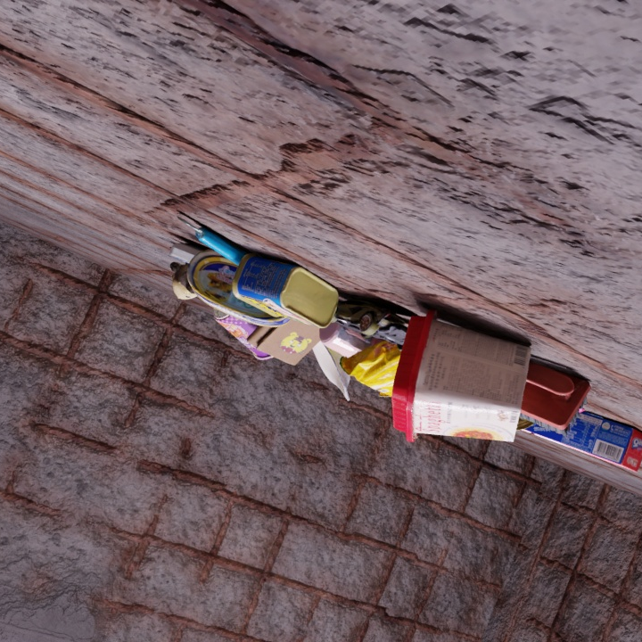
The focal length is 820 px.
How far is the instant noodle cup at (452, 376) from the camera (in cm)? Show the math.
Endpoints: (395, 376), (526, 376)
Actual size ≈ 13.3 cm
Apparent size = 526 - 395 = 131 px
Distance = focal length · actual size / apparent size = 820 · 13.3 / 131 = 83.3 cm
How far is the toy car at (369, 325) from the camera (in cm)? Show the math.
Endpoints: (335, 317), (407, 327)
Actual size ≈ 8.6 cm
Apparent size = √((407 - 335)² + (327 - 317)²) = 73 px
Distance = focal length · actual size / apparent size = 820 · 8.6 / 73 = 96.6 cm
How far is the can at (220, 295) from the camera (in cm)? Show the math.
Endpoints: (189, 261), (284, 322)
Actual size ≈ 14.6 cm
Apparent size = √((284 - 189)² + (322 - 261)²) = 113 px
Distance = focal length · actual size / apparent size = 820 · 14.6 / 113 = 105.9 cm
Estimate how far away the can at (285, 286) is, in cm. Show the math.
Endpoints: (235, 275), (337, 304)
Actual size ≈ 12.6 cm
Apparent size = √((337 - 235)² + (304 - 275)²) = 106 px
Distance = focal length · actual size / apparent size = 820 · 12.6 / 106 = 97.5 cm
